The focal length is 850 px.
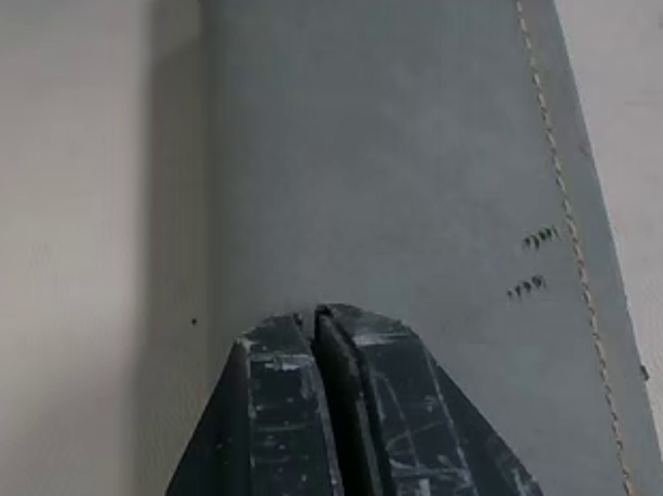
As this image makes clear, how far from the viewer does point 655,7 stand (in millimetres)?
168

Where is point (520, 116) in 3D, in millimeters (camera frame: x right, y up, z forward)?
(26, 18, 121)

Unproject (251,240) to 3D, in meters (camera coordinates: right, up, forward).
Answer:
(-0.011, 0.001, 0.114)

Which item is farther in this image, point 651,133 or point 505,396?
point 651,133

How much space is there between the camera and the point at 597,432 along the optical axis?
0.103m

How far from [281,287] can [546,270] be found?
34 mm

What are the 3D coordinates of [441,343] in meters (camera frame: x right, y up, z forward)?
(0.013, -0.012, 0.106)

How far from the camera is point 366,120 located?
11.9 cm

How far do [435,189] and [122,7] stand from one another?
0.242 feet

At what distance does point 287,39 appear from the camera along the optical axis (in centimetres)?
12.5

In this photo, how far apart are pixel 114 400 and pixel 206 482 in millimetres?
58

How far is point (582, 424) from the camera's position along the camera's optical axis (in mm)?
103

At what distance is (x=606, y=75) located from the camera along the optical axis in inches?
6.29

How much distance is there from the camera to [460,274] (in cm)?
11.0

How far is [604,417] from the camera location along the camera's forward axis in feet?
0.341

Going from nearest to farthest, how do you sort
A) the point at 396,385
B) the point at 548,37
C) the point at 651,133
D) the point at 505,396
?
the point at 396,385
the point at 505,396
the point at 548,37
the point at 651,133

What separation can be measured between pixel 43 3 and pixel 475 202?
0.295 ft

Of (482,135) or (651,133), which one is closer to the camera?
(482,135)

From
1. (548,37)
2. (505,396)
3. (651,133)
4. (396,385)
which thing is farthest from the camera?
(651,133)

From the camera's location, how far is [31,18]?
15.0 cm

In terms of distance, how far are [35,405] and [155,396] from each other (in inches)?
0.71
